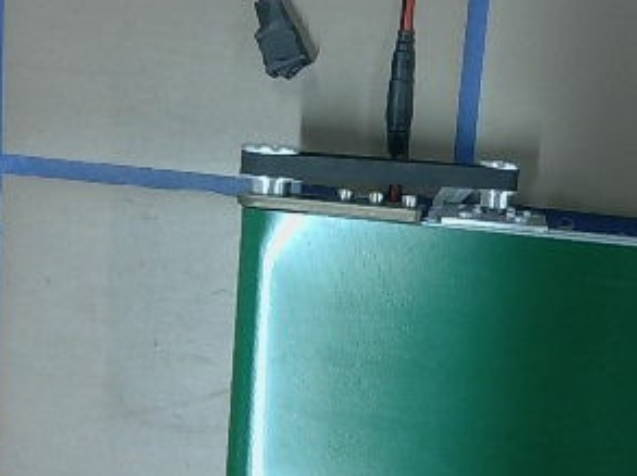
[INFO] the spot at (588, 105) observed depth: 19.1 inches
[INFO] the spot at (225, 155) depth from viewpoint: 20.5 inches
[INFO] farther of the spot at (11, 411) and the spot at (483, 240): The spot at (11, 411)
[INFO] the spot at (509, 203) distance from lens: 18.2 inches
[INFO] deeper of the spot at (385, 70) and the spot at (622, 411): The spot at (385, 70)
